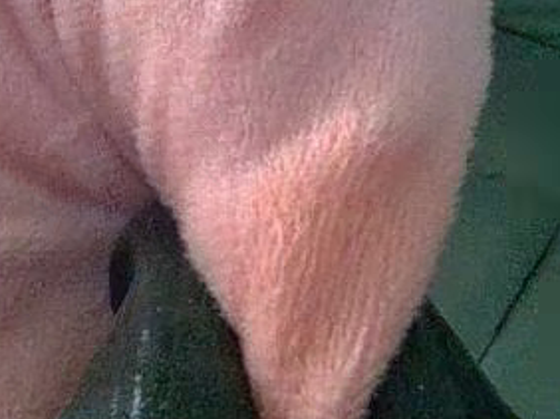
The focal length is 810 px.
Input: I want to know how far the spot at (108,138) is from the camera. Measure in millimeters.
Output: 98
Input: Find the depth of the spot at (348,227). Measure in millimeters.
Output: 64
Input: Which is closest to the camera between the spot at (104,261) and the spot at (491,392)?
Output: spot at (491,392)
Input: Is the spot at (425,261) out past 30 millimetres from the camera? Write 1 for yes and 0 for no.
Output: 1
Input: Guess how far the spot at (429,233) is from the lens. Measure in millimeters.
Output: 67
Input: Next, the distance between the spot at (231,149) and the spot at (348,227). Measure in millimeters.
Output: 14
